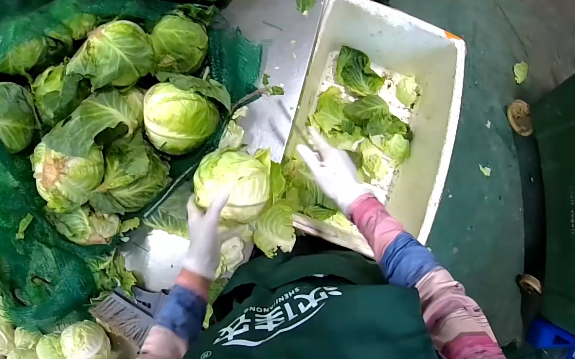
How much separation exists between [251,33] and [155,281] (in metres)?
0.628

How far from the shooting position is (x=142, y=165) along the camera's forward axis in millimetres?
491

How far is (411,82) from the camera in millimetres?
1003

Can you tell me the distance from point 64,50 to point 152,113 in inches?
10.23

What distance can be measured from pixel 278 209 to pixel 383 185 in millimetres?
548

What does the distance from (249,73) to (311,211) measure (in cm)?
51.2

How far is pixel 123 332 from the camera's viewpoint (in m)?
0.551

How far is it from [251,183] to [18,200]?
1.420 feet

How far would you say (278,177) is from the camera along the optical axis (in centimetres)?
55.9

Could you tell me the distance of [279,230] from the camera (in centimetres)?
62.8

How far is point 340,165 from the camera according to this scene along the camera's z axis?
48.0 centimetres

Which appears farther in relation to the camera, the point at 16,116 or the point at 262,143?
the point at 262,143

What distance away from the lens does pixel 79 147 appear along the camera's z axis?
402mm

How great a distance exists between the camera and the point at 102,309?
0.564 metres

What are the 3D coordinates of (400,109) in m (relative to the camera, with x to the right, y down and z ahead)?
(0.429, -0.254, 1.044)

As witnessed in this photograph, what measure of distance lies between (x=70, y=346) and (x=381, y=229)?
68.9cm

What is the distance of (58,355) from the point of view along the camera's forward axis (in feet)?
1.558

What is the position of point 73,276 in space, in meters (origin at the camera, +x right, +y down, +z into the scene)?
(-0.502, 0.241, 0.556)

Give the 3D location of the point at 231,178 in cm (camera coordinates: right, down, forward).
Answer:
(-9.0, -0.1, 48.1)

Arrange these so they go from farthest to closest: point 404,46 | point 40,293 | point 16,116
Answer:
point 404,46, point 40,293, point 16,116

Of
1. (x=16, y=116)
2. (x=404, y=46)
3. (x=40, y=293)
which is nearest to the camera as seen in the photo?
(x=16, y=116)

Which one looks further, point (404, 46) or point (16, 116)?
point (404, 46)

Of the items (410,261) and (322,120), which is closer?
(410,261)
